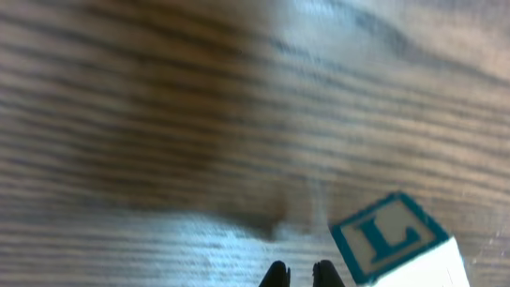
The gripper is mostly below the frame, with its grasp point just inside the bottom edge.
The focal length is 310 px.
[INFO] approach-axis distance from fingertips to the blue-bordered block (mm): 6
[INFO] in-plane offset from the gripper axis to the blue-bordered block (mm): right: 30, up: 13
